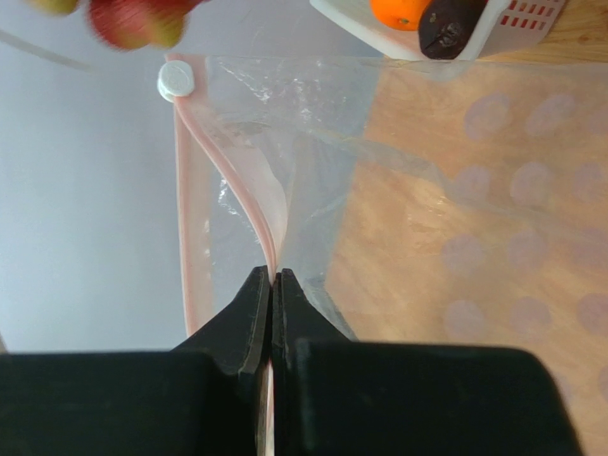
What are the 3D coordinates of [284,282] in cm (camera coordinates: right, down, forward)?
(-0.6, 1.6, 12.3)

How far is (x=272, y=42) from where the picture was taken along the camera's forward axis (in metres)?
0.56

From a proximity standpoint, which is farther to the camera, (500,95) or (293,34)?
(293,34)

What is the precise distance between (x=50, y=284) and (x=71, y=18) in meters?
0.39

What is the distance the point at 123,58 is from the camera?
0.51m

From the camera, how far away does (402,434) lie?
0.099ft

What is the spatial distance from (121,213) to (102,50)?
23.0 centimetres

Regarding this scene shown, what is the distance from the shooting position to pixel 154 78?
0.53 metres

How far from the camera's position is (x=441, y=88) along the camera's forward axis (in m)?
0.39

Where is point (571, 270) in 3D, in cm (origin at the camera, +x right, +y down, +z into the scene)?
(21.2, 3.4, 34.1)

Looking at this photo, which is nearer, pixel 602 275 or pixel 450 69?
pixel 602 275

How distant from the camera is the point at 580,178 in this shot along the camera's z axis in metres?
0.32

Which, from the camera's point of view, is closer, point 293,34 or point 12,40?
point 12,40

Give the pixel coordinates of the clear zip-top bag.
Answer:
[481, 209]

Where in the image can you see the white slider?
(177,79)

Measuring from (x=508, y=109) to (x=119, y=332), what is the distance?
26.30 inches

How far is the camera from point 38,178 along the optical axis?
0.54 meters

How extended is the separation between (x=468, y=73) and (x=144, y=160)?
432 millimetres

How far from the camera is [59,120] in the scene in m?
0.52
